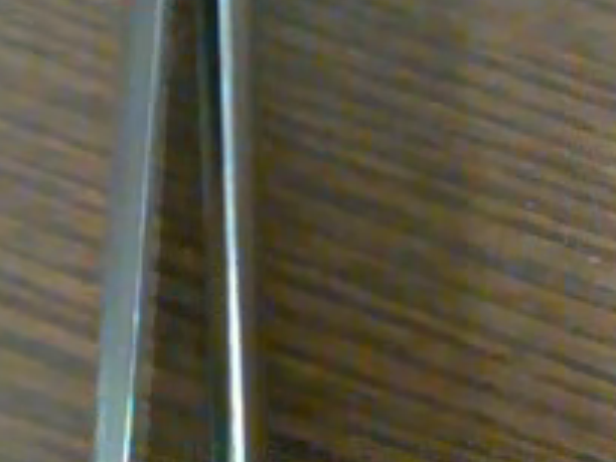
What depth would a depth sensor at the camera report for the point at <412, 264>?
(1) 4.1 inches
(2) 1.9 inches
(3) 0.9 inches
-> (1)
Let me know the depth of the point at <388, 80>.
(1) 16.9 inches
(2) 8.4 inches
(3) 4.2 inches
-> (3)
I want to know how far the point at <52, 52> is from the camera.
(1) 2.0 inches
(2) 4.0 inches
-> (2)
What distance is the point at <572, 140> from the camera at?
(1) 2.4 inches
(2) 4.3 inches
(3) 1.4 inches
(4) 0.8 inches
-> (2)
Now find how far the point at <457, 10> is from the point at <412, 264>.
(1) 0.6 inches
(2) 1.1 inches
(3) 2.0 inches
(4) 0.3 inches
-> (2)
